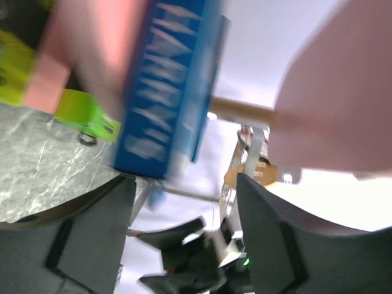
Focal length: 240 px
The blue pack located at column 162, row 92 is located 5 cm from the end effector's fingertips.
